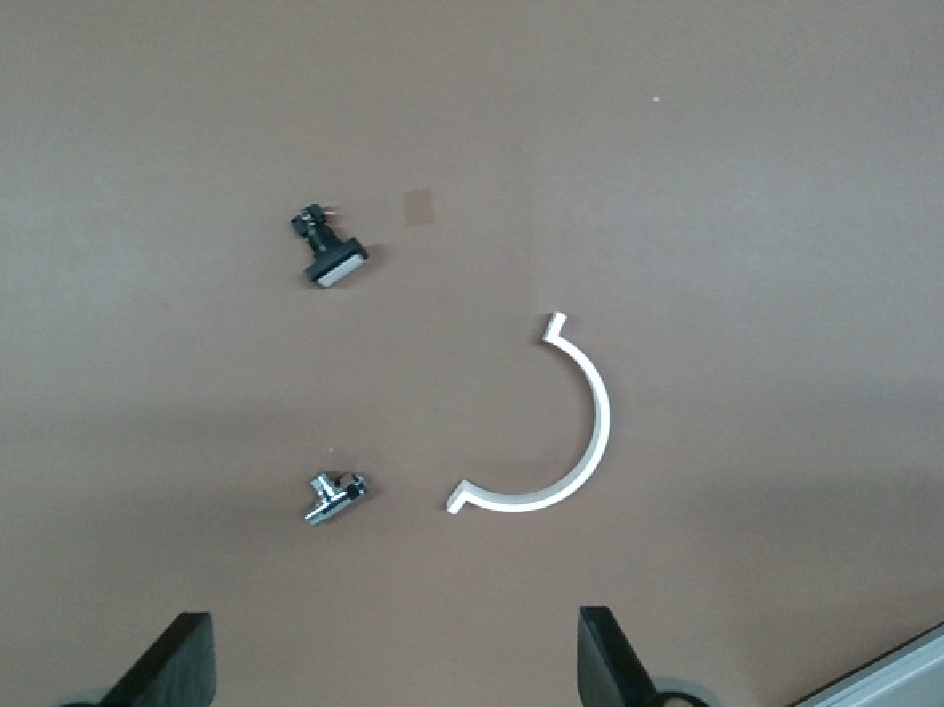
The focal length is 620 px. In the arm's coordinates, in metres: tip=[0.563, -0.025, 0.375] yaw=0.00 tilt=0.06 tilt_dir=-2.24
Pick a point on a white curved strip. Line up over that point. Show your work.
White curved strip: pixel (467, 493)
Going straight down, the gripper lands at: (441, 403)
Offset right in the picture ≈ 0.021 m
Offset up in the picture ≈ -0.076 m
Picture right, in the arm's axes = (cos(yaw), sin(yaw)) = (cos(0.00), sin(0.00)) = (1.000, 0.000)
Picture up, in the arm's axes = (-sin(yaw), cos(yaw)) = (0.000, 1.000)
Move = offset right × picture right + offset up × picture up = 0.021 × (1.000, 0.000) + (-0.076) × (0.000, 1.000) = (0.021, -0.076) m
Target = tip + move = (0.563, -0.025) + (0.021, -0.076) = (0.584, -0.101) m
Distance to move = √(0.021² + (-0.076)²) = 0.079 m
Lined up before the move (within 0.02 m)? 0.079 ≥ 0.02, so no
